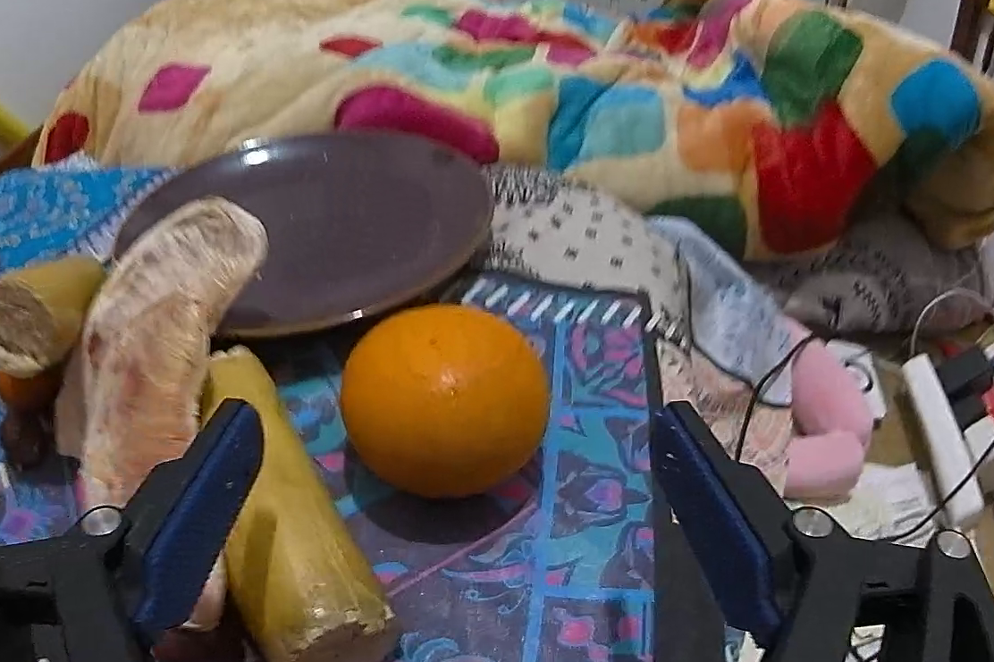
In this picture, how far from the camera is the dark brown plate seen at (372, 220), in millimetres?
288 mm

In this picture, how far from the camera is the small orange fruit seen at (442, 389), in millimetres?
149 mm

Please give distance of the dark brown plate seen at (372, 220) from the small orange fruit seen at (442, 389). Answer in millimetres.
156 mm

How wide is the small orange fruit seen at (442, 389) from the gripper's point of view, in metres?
0.062 m

